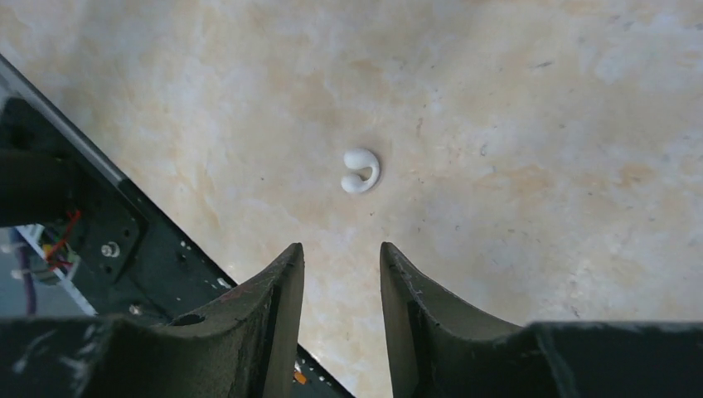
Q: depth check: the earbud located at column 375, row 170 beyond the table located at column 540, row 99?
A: Yep.
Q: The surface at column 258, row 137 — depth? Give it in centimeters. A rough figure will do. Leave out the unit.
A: 25
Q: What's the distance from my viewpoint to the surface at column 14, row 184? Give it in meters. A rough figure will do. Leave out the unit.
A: 0.27
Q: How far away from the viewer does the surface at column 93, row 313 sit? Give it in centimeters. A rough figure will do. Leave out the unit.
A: 32
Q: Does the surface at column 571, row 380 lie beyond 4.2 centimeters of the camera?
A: Nope.
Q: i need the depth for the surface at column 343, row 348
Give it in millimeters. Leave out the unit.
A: 241
